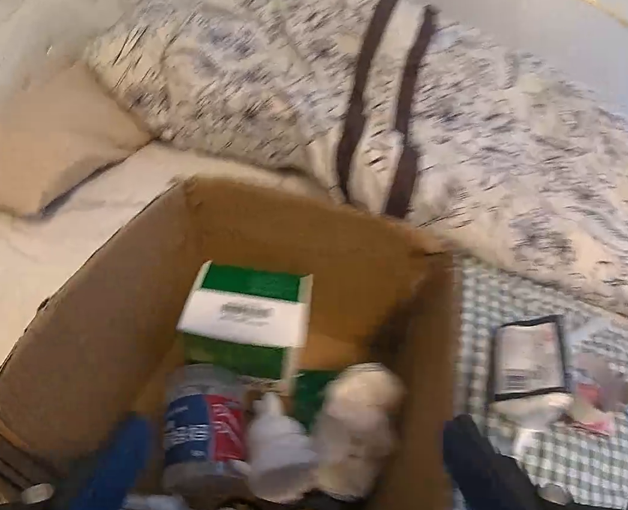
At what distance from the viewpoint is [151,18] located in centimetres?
58.1

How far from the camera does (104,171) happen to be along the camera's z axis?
608 mm

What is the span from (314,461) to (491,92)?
727mm

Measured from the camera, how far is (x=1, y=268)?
38.8 centimetres

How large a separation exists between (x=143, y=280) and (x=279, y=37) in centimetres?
63.3

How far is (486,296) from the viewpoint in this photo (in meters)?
0.439

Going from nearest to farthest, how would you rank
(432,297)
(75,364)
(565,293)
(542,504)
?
(542,504), (75,364), (432,297), (565,293)

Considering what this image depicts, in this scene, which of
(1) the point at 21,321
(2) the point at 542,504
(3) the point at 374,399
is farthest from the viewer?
(1) the point at 21,321

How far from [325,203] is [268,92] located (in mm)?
339

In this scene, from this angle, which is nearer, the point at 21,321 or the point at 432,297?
the point at 432,297

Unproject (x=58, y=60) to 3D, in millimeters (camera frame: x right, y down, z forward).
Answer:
(-715, -604, 777)

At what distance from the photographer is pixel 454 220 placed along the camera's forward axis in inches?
18.53

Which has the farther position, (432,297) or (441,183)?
(441,183)

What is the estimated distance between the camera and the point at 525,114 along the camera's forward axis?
627mm

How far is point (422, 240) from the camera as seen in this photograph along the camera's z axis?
0.261 meters

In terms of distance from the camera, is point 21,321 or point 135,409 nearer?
point 135,409

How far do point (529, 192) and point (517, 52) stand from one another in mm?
404

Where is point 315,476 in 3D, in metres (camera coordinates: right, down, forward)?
(0.002, 0.141, 0.207)

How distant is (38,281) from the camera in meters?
0.379

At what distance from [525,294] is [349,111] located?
13.90 inches

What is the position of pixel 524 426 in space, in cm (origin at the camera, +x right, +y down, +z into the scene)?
(20.7, 15.6, 28.6)

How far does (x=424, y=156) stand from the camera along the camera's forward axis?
51.5 cm

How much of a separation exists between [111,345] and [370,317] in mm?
214
